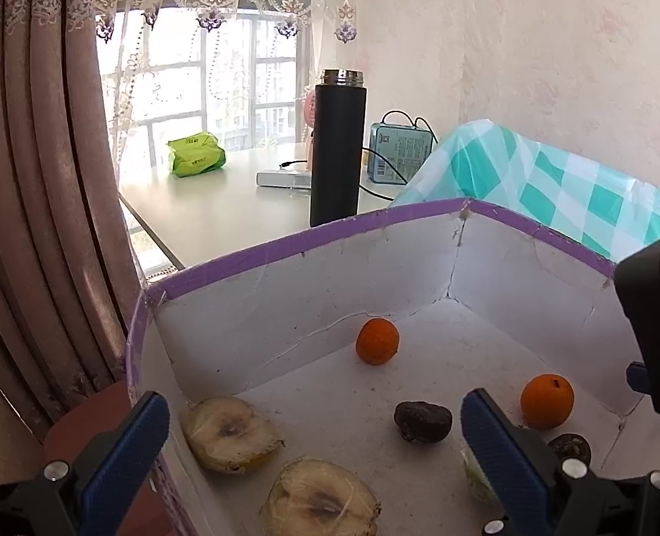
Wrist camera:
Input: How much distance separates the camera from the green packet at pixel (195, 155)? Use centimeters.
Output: 75.2
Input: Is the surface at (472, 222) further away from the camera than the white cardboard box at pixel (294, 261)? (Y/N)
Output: Y
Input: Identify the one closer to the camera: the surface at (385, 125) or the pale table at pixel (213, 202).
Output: pale table at pixel (213, 202)
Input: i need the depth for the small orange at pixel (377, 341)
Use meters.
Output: 0.285
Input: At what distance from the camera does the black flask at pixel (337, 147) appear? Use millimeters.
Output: 439
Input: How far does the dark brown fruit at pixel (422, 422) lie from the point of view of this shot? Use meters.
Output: 0.220
